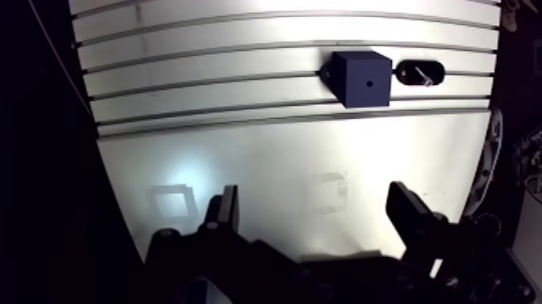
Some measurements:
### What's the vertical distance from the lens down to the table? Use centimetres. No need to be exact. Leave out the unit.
49

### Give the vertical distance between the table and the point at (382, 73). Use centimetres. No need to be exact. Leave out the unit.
7

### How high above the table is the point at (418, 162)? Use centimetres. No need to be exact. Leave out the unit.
0

